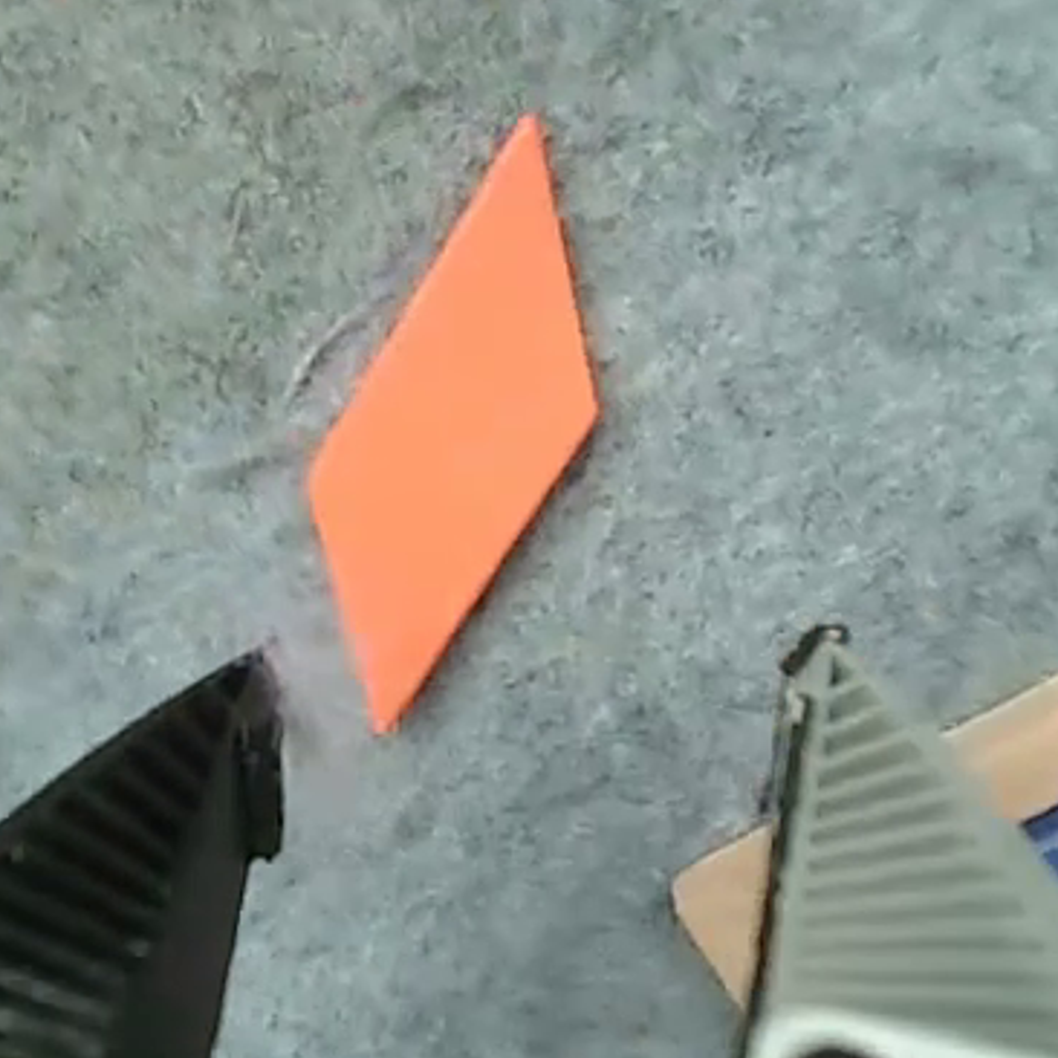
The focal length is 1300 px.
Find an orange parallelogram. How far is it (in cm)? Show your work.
Pixel: (475, 406)
Opposite edges: (369, 371), (554, 484)
Size in the image = √((554 − 369)² + (484 − 371)²) = 217 px
Real size ≈ 2.6 cm
Distance = focal length × real size / size in the image = 1300 × 2.6 / 217 = 15.6 cm
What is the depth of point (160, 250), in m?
0.159
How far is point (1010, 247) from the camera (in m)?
0.148
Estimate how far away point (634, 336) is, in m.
0.155
